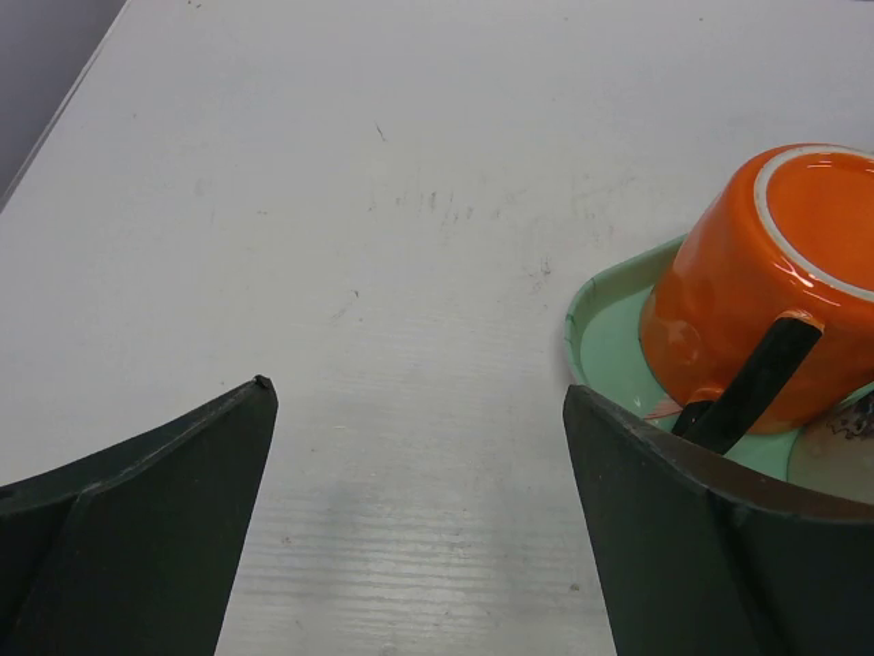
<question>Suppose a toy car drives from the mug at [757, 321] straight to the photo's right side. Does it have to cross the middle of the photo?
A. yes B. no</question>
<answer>B</answer>
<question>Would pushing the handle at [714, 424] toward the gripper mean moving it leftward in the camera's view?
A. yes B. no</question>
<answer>A</answer>
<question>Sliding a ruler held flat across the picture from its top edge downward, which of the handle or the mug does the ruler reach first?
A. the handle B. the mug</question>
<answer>B</answer>
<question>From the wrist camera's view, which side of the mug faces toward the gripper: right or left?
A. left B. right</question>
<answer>A</answer>
